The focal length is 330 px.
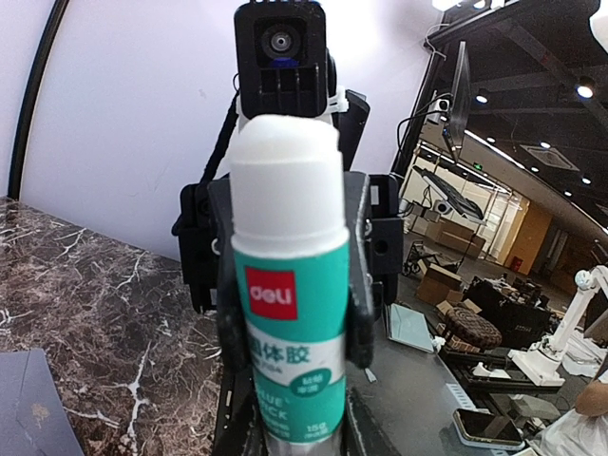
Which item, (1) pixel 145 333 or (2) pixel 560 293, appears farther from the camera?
(2) pixel 560 293

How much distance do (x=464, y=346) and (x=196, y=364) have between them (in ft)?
4.364

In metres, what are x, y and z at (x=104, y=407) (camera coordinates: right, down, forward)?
(-0.221, 0.205, 0.294)

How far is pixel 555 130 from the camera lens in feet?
10.798

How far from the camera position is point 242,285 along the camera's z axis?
6.4 cm

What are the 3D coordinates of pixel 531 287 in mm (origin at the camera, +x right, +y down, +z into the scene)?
(2696, 662, 3027)

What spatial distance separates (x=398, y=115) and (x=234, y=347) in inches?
31.65

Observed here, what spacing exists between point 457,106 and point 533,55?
3.118m

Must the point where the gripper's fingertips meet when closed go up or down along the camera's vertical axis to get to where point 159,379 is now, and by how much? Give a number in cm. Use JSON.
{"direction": "down", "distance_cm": 14.5}

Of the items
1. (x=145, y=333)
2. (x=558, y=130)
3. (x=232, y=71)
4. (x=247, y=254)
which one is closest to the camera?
(x=247, y=254)

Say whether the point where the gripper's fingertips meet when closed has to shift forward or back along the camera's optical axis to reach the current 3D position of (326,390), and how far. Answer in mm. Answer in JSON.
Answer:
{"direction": "back", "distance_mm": 24}

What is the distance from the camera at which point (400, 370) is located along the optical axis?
600mm

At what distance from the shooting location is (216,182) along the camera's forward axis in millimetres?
127

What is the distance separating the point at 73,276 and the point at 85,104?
1.545ft

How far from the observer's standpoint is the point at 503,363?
72.3 cm

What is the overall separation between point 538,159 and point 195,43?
5.266m

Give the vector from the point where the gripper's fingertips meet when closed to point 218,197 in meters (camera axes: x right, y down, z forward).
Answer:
(-0.031, -0.066, 0.023)

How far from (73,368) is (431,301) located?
12.004 ft

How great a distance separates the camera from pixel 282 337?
6.2 centimetres

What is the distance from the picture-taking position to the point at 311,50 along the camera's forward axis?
0.115m

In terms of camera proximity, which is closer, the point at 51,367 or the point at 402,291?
the point at 51,367

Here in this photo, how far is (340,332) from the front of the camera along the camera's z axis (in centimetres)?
6.7

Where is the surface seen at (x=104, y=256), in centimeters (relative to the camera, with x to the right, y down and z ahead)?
(-41.1, 5.7, 61.5)

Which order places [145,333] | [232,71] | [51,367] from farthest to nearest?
1. [232,71]
2. [145,333]
3. [51,367]

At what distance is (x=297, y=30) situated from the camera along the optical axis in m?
0.111

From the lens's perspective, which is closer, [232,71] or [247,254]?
[247,254]

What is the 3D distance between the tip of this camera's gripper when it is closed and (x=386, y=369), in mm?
572
